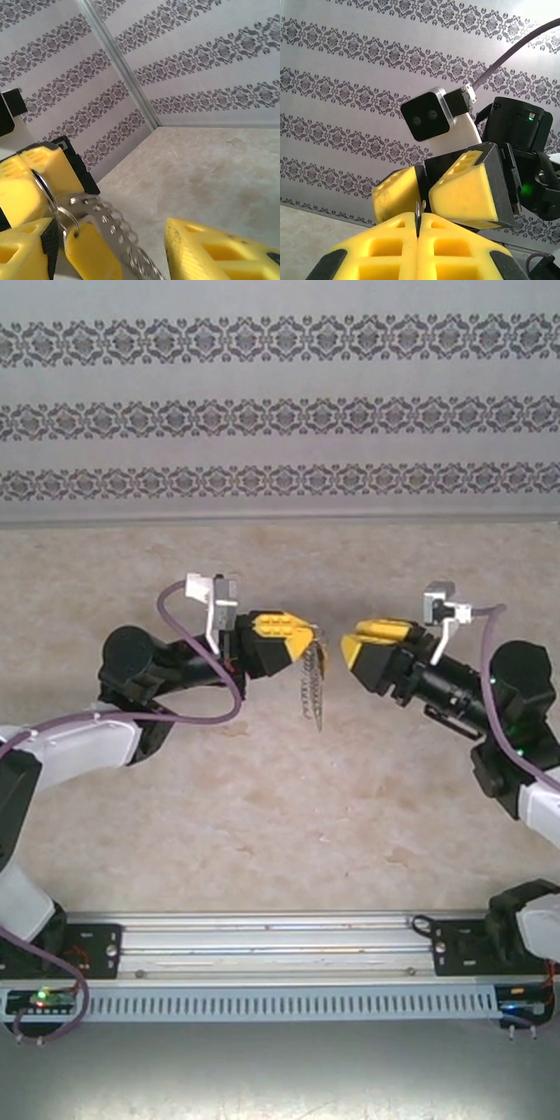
Which way should the end effector shift to line up with the key at (92, 253), left or right? Tell me briefly.
Easy: left.
